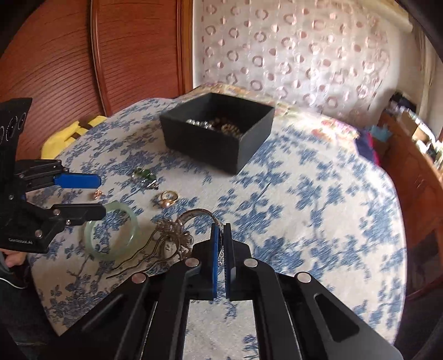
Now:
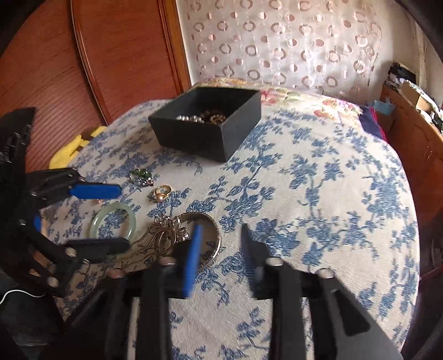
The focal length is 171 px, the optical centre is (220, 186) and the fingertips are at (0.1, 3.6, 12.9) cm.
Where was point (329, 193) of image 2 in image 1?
[330, 217]
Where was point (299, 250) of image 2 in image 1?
[303, 269]
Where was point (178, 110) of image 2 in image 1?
[191, 113]
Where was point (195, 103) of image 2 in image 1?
[207, 109]
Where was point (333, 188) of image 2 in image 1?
[335, 212]
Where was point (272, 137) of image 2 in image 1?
[280, 155]
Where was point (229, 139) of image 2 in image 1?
[243, 152]
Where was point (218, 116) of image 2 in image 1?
[230, 126]
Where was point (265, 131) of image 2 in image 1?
[274, 147]
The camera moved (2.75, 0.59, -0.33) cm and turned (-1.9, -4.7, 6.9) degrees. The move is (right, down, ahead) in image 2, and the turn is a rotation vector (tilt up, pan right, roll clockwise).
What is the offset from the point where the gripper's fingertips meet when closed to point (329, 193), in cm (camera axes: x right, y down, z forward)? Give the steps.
Match in image 1: (330, 217)
Lens distortion: too large to triangulate
Estimated depth ~ 16.6 cm
Right of the camera ~ 12.3 cm
Down from the camera ~ 0.8 cm
Offset = (right, down, depth) - fingertips = (12.3, 0.8, 16.6) - (0.1, 3.6, 12.9) = (12.2, -2.8, 3.7) cm
Between the fingers? no
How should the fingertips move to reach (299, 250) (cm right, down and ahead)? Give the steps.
Match in image 1: (303, 269)
Lens distortion: too large to triangulate
Estimated depth ~ 13.4 cm
Right of the camera ~ 7.1 cm
Down from the camera ~ 5.7 cm
Offset = (right, down, depth) - fingertips = (7.1, 5.7, 13.4) - (0.1, 3.6, 12.9) = (7.0, 2.1, 0.5) cm
Between the fingers? no
